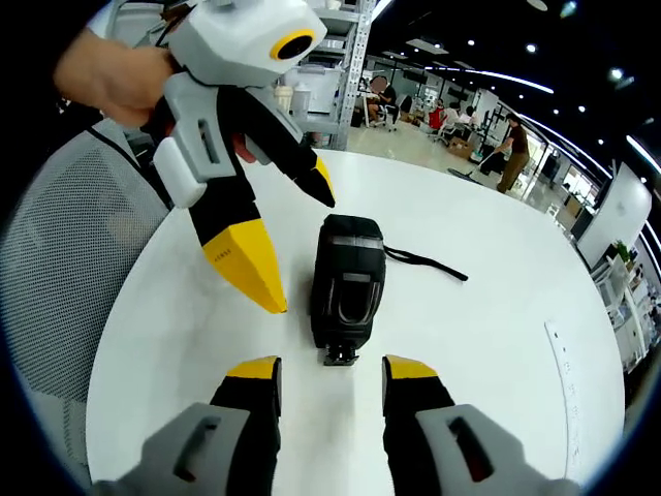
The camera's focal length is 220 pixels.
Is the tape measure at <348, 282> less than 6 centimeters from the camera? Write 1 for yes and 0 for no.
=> 0
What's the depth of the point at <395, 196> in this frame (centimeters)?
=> Around 35 centimeters
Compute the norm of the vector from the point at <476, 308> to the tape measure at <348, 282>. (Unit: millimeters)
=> Around 186 millimeters
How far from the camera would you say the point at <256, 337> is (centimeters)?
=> Around 16 centimeters
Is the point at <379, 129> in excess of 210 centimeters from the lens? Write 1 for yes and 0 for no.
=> 1
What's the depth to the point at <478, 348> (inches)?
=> Around 7 inches
